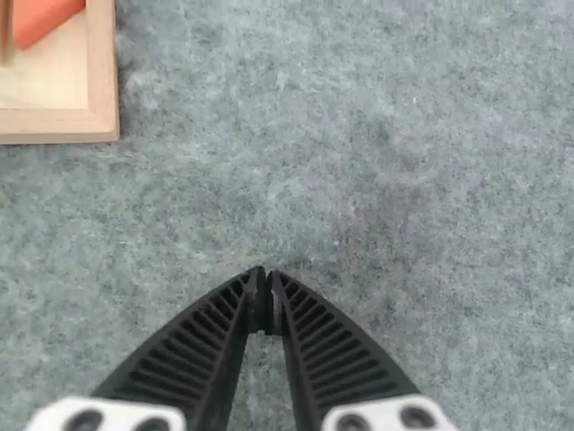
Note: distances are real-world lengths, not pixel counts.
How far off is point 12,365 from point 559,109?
10.50 inches

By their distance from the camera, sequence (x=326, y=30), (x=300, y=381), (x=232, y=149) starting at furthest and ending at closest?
(x=326, y=30)
(x=232, y=149)
(x=300, y=381)

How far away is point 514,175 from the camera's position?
0.196 m

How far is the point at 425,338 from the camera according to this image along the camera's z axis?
162 millimetres

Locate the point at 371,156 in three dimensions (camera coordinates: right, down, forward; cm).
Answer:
(3.3, -2.6, 17.8)

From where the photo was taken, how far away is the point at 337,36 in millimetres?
191

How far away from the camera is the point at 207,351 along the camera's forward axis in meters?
0.094

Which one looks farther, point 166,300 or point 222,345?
point 166,300

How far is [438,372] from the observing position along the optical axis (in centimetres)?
16.0

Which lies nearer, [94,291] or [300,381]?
[300,381]

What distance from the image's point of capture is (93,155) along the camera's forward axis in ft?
0.482

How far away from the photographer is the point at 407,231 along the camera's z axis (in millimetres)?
173

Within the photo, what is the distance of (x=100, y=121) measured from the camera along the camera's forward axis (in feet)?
0.471

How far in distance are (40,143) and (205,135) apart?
0.186ft

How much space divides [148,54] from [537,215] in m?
0.189

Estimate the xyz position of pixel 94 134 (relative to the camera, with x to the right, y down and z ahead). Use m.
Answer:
(-0.071, -0.029, 0.143)

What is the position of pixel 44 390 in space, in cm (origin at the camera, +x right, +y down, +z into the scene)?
(-7.7, 5.4, 12.4)

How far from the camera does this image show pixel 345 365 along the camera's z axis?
90 millimetres

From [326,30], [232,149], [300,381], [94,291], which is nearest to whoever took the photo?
[300,381]

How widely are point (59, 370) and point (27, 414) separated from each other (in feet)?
0.049

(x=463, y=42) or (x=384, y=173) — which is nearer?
(x=384, y=173)

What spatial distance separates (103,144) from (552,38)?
0.804 feet

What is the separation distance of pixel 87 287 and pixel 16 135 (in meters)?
0.056
